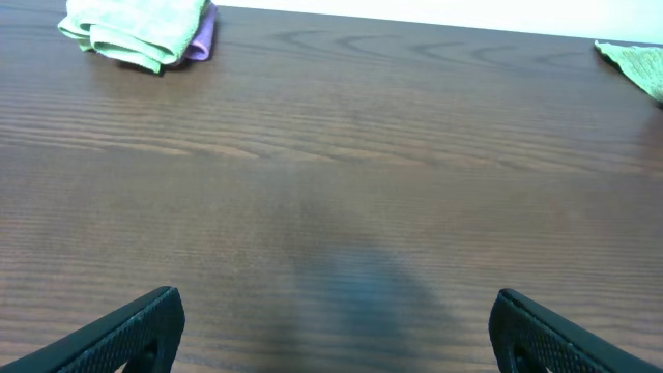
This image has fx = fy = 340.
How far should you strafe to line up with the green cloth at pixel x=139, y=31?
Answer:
20.8 centimeters to the left.
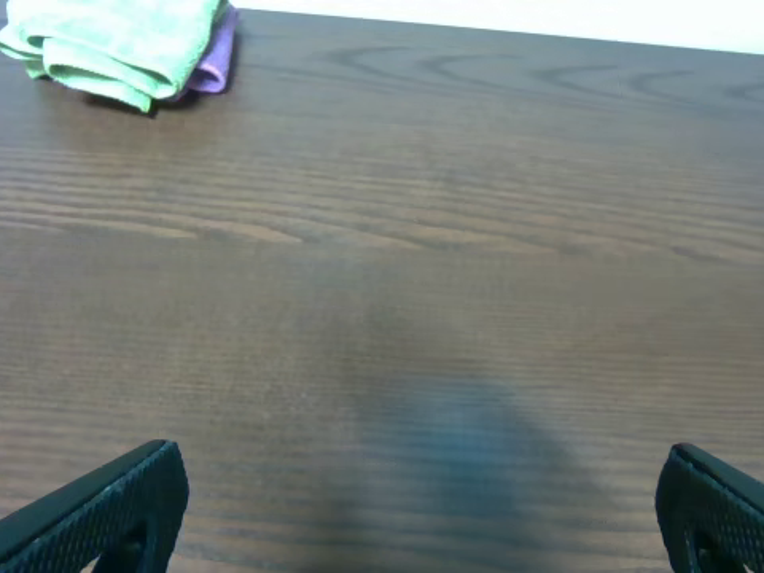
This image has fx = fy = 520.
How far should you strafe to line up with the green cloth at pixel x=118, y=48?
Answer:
20.8 centimeters to the left.
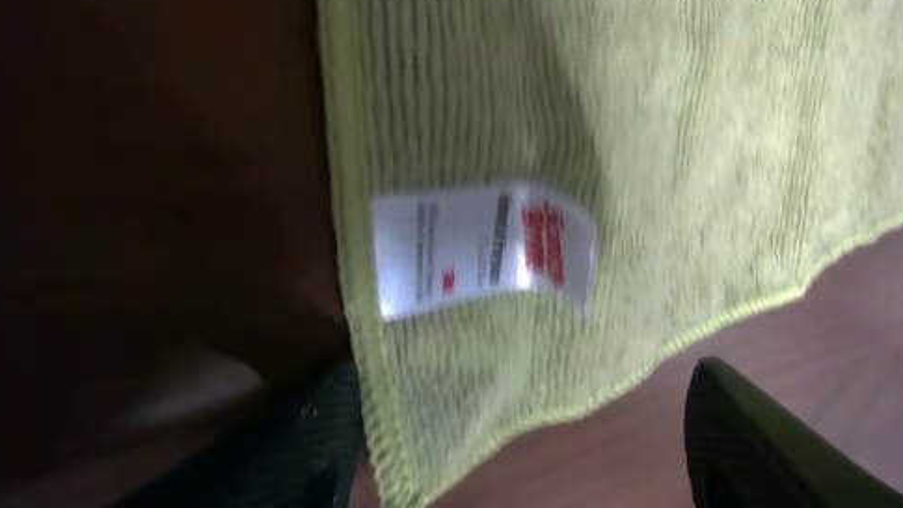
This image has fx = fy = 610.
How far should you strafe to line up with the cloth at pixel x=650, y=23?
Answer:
2.8 centimeters to the right.
